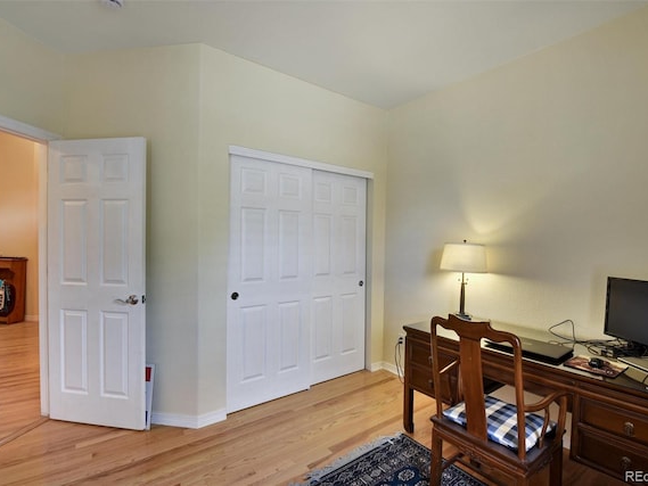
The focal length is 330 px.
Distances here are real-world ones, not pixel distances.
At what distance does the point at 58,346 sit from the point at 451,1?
11.5ft

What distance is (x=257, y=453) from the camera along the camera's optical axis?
6.98 feet

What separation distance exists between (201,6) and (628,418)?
3089 millimetres

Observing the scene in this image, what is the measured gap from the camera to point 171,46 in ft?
7.96

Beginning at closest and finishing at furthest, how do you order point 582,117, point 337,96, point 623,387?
point 623,387
point 582,117
point 337,96

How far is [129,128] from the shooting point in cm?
249

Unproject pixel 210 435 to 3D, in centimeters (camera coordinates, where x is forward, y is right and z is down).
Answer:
(232, -79, 134)

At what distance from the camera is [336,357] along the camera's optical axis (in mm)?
3300

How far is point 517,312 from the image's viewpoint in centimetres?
246

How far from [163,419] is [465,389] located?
2.14 m

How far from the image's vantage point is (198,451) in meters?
2.14

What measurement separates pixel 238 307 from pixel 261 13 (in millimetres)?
2068

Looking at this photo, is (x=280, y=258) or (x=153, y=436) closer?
(x=153, y=436)

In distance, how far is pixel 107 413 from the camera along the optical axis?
2390mm

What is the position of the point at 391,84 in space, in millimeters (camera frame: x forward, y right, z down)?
(2936, 608, -1422)

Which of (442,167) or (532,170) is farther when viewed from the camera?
(442,167)

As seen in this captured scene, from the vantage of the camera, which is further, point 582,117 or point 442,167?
point 442,167

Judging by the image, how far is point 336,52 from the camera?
8.07 feet

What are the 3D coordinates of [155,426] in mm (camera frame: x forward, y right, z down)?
(2432, -1219, 1331)

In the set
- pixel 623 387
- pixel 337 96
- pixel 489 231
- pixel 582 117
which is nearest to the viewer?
pixel 623 387

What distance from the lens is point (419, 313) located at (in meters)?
3.15

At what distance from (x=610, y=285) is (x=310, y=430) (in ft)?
7.08

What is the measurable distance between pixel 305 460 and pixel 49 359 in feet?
6.66
